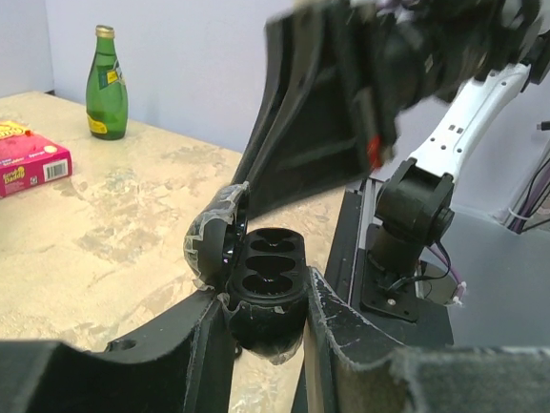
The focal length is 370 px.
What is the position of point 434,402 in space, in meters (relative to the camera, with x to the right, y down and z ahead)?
(0.013, 0.016, 0.029)

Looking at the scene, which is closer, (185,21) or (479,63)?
(479,63)

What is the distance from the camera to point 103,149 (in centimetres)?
65.9

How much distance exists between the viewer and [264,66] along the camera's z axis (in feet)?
2.352

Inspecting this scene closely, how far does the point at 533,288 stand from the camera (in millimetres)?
538

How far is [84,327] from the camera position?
0.350 meters

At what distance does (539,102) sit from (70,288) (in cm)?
75.3

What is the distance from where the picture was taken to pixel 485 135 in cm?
66.6

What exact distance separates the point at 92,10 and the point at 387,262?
2.446ft

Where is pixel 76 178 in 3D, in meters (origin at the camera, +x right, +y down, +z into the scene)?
(-0.295, -0.041, 0.564)

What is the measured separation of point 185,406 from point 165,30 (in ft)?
2.618

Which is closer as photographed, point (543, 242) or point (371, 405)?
point (371, 405)

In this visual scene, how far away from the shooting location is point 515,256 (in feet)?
2.003

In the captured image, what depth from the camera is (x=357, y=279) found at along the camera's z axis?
0.479 m

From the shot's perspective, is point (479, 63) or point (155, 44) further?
point (155, 44)

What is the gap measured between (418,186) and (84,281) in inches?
15.15

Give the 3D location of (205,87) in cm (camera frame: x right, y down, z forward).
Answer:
(-14.1, -24.3, 76.9)

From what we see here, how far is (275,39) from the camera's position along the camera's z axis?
0.724 ft

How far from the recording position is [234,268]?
4.71 inches

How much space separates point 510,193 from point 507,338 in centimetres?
36.8

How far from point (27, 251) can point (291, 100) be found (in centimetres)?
37.2

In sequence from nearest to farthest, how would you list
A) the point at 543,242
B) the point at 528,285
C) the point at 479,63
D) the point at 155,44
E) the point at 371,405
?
the point at 371,405, the point at 479,63, the point at 528,285, the point at 543,242, the point at 155,44

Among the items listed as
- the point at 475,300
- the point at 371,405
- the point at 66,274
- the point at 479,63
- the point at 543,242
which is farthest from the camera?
the point at 543,242
